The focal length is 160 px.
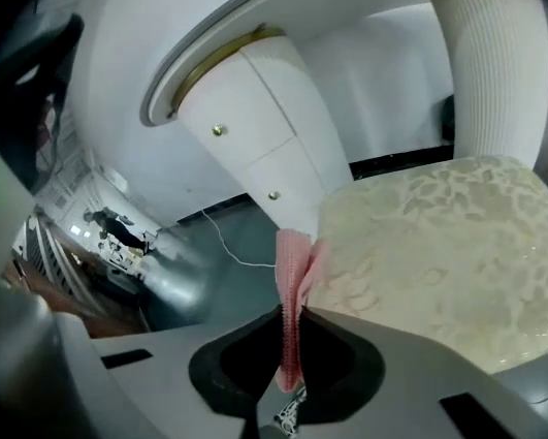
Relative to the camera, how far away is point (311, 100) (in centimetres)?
33.8

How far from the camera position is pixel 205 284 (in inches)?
40.69

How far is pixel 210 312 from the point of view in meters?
0.857

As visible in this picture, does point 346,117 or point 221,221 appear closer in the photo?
point 346,117

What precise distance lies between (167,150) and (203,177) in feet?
1.321

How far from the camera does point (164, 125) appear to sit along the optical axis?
98.6cm

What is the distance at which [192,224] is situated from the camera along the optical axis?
73.51 inches

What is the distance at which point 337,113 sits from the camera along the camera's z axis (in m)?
0.635

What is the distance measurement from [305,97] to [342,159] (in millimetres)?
232

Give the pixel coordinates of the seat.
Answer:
[454, 253]

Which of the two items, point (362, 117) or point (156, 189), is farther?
point (156, 189)

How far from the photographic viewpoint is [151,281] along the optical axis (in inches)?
67.34

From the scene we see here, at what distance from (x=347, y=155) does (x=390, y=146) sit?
239 mm

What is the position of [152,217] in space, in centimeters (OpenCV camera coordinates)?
(-219.6, -6.0, 247.1)

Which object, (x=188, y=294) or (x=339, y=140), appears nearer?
(x=339, y=140)

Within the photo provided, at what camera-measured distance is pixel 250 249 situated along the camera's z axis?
0.976 meters

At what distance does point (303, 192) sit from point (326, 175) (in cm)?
8.6

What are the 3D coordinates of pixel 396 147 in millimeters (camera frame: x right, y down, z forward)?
(624, -387, 629)
